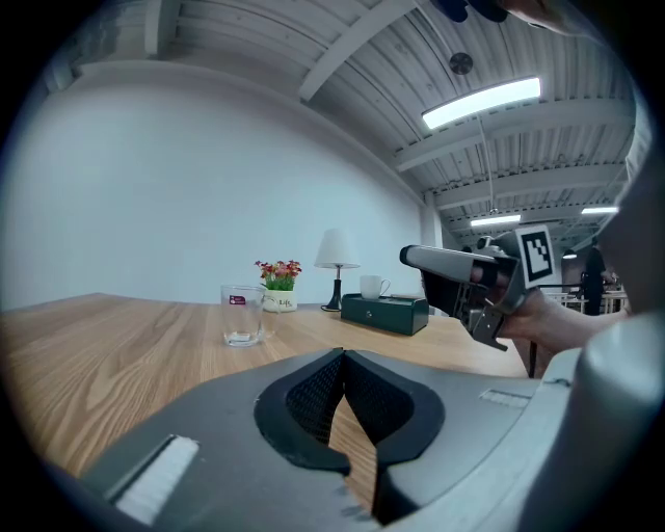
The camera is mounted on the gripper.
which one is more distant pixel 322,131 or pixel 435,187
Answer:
Pixel 435,187
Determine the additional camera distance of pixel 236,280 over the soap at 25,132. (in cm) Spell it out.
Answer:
Can't see any soap
